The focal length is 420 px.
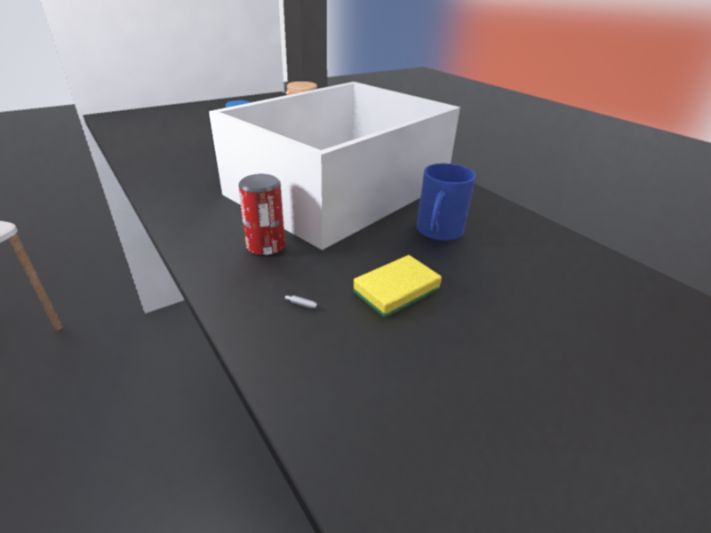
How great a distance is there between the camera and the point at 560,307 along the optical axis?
2.056 feet

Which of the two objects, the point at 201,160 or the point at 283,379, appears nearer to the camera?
the point at 283,379

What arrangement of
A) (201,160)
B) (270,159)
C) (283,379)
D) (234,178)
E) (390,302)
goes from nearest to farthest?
(283,379), (390,302), (270,159), (234,178), (201,160)

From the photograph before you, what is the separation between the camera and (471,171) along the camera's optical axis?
754 mm

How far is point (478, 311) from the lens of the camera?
61.4 cm

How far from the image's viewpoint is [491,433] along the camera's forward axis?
452mm

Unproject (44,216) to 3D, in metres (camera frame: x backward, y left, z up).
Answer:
(-2.395, 1.753, 0.283)

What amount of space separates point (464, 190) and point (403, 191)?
0.525 feet

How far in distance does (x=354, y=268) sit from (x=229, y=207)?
0.319 meters

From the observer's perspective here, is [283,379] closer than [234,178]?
Yes

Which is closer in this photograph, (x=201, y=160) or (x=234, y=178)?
(x=234, y=178)

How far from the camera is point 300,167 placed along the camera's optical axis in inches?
26.75

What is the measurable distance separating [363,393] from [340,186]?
1.150ft

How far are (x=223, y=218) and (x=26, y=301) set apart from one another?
153.6cm

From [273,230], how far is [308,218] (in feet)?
0.223

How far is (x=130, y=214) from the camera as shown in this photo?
5.042 feet

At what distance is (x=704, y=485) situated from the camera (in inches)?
16.27

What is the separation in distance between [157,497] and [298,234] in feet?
2.997

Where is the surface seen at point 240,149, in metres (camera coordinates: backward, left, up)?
(-0.777, 0.211, 0.214)

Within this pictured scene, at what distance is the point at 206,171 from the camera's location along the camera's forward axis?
99.0cm

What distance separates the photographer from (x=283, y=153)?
696 mm

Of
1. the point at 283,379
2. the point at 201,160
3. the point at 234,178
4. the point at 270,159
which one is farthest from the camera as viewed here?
the point at 201,160

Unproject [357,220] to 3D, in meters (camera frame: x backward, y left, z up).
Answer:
(-0.776, -0.004, 0.084)
